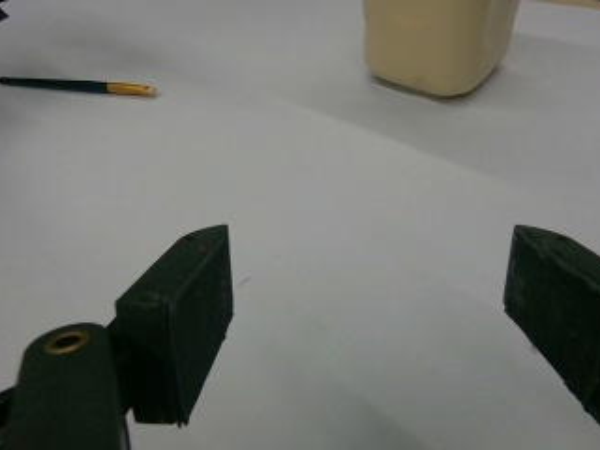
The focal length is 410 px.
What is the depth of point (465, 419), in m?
0.136
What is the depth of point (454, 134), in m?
0.246
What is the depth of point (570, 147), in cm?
23.0
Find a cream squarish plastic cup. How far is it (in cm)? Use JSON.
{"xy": [437, 42], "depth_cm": 24.0}
